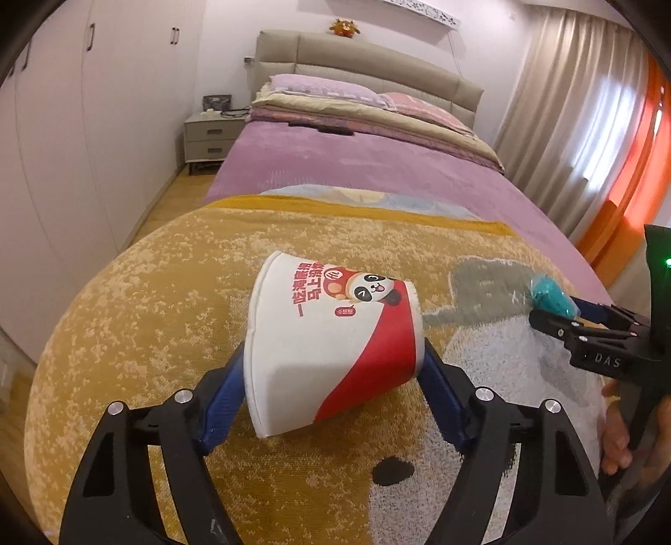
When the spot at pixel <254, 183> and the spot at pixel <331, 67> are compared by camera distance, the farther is the spot at pixel <331, 67>.
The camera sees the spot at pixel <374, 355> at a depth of 3.7 inches.
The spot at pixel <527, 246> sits 10.3 inches from the camera.
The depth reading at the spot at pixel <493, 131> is 77.8 inches.
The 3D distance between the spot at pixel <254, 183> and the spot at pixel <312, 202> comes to 19.5 inches.
